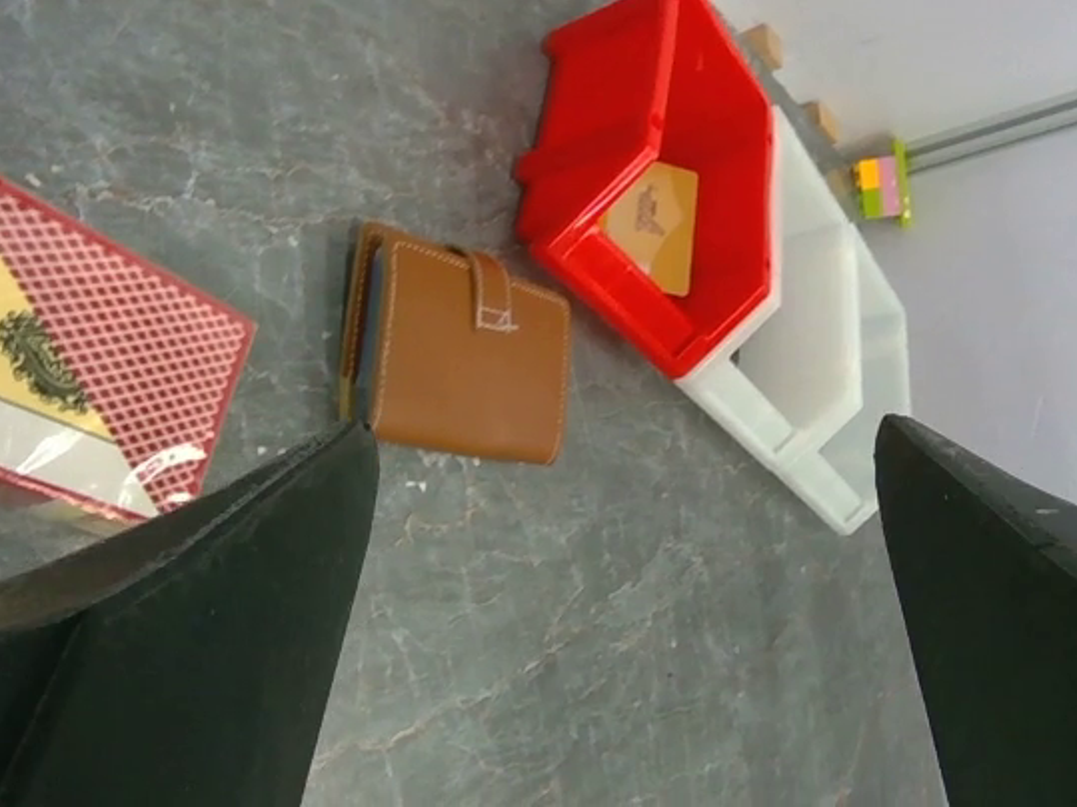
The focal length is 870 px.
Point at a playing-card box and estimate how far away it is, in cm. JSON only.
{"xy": [16, 358], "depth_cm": 19.4}
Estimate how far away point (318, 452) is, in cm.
12.4
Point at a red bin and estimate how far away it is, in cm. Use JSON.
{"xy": [658, 98], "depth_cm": 37.9}
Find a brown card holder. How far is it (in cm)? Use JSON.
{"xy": [458, 332], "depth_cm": 31.8}
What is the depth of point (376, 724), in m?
0.279
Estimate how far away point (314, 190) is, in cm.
30.4
